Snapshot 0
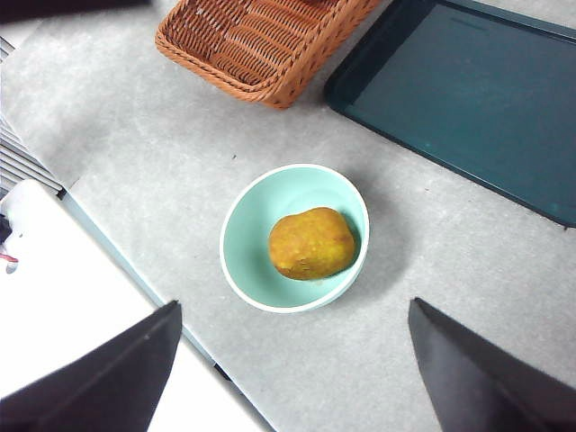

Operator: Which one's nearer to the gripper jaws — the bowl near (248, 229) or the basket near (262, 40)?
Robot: Looks like the bowl.
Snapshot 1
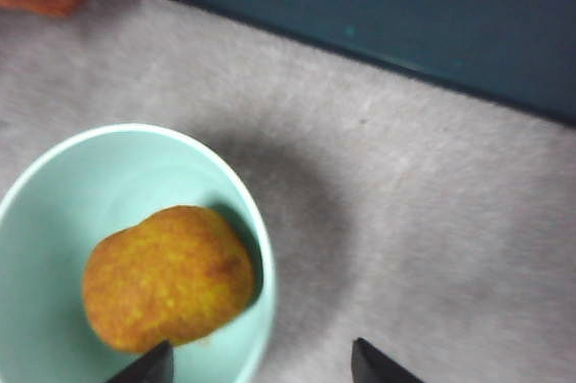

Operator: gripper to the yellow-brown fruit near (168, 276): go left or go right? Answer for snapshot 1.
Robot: Left, that's it.
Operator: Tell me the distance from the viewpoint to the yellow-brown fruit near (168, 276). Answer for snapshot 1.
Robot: It's roughly 171 mm from the lens.
